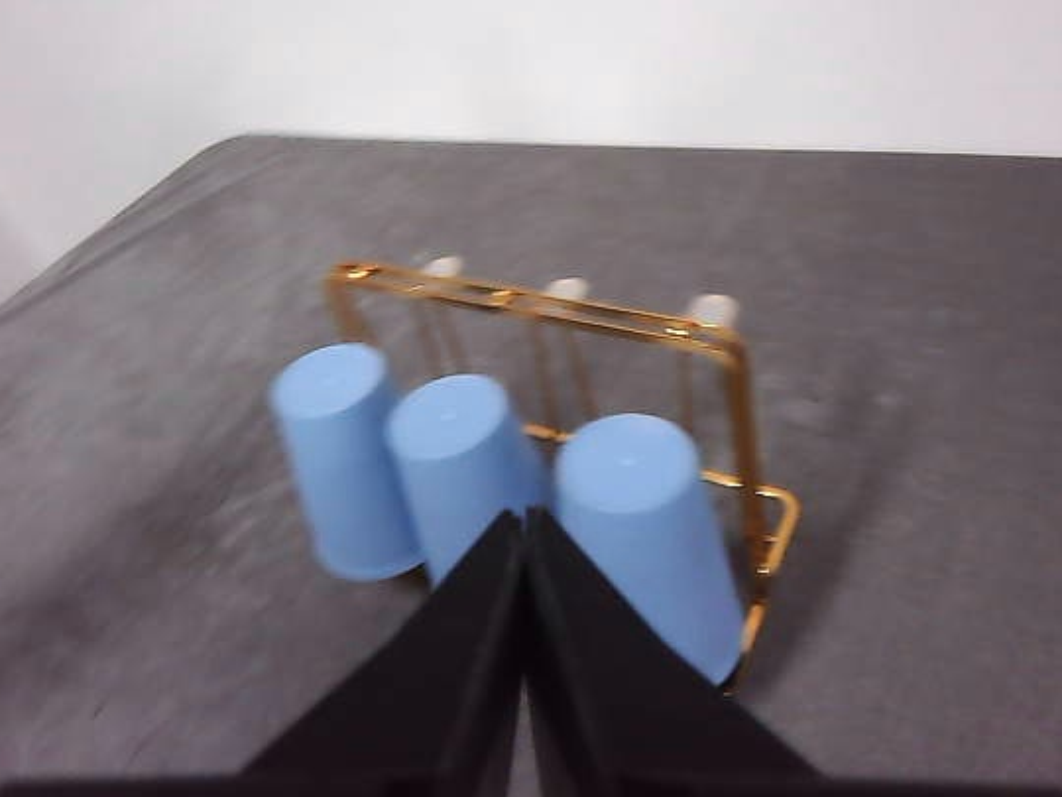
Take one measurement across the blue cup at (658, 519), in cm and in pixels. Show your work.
True span ≈ 11.4 cm
Opposite edges: (581, 430), (743, 618)
Apparent span = √((743 - 581)² + (618 - 430)²) = 248 px
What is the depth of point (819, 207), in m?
0.698
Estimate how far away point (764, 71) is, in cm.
74.4
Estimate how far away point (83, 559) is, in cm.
59.8
